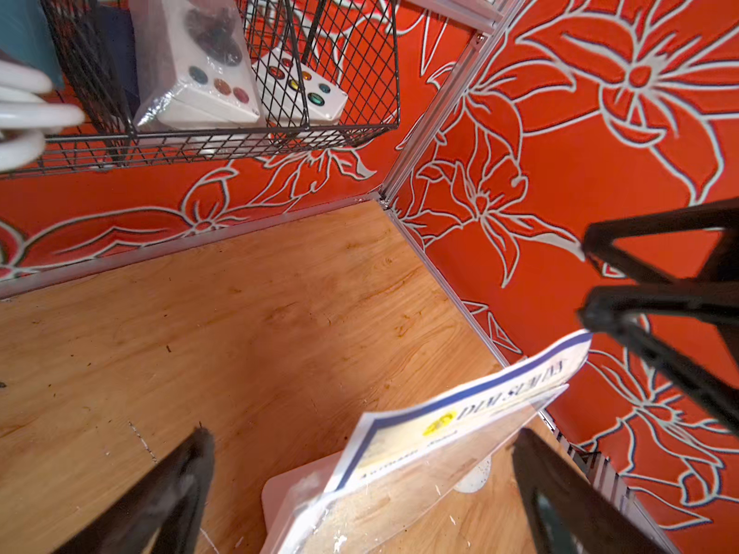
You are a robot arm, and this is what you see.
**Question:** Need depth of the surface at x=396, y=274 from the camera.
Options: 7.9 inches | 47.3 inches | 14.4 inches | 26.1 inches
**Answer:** 26.1 inches

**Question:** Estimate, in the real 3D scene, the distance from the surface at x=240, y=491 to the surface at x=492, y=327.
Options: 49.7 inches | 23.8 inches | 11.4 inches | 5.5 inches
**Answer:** 23.8 inches

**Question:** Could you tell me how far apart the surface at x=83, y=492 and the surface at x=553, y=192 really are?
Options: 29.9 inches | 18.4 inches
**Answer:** 29.9 inches

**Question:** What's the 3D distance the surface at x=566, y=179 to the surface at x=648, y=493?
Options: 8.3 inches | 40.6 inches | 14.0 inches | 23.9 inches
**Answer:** 23.9 inches

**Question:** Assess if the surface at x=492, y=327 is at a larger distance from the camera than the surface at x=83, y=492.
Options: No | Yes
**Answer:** Yes

